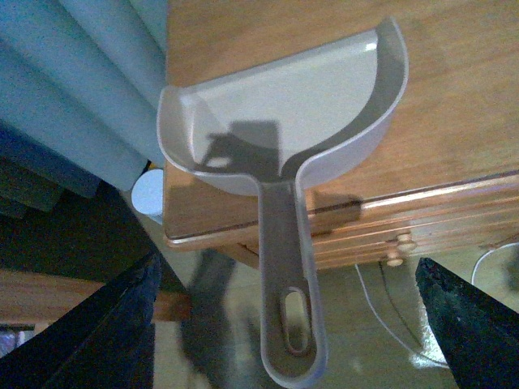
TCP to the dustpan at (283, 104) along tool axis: 24 cm
